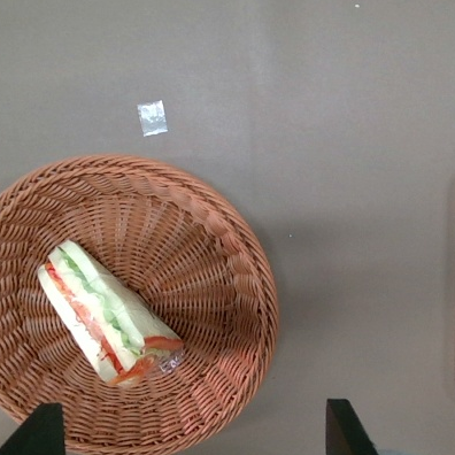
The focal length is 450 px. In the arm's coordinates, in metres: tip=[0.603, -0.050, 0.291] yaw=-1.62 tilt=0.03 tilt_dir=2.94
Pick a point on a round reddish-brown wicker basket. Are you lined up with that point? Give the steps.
Round reddish-brown wicker basket: pixel (198, 238)
Where the gripper would land: (212, 242)
Error right in the image ≈ -0.013 m
Error up in the image ≈ 0.003 m
Image right, in the arm's axes = (cos(yaw), sin(yaw)) = (cos(-1.62), sin(-1.62)) = (-0.049, -0.999)
Image up, in the arm's axes = (-sin(yaw), cos(yaw)) = (0.999, -0.049)
Move = error right * image right + error up * image up = -0.013 * (-0.049, -0.999) + 0.003 * (0.999, -0.049) = (0.004, 0.013) m
Target = tip + move = (0.603, -0.050) + (0.004, 0.013) = (0.607, -0.037) m
Distance to move = sqrt(0.004^2 + 0.013^2) = 0.014 m
Lined up (within 0.02 m)? 0.014 < 0.02, so yes
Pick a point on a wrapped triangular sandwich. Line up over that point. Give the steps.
Wrapped triangular sandwich: pixel (108, 316)
Where the gripper would land: (212, 242)
Error right in the image ≈ -0.081 m
Error up in the image ≈ -0.043 m
Image right, in the arm's axes = (cos(yaw), sin(yaw)) = (cos(-1.62), sin(-1.62)) = (-0.049, -0.999)
Image up, in the arm's axes = (-sin(yaw), cos(yaw)) = (0.999, -0.049)
Move = error right * image right + error up * image up = -0.081 * (-0.049, -0.999) + (-0.043) * (0.999, -0.049) = (-0.039, 0.083) m
Target = tip + move = (0.603, -0.050) + (-0.039, 0.083) = (0.564, 0.033) m
Distance to move = sqrt((-0.039)^2 + 0.083^2) = 0.092 m
Lined up to begin with (within 0.02 m)? 0.092 >= 0.02, so no
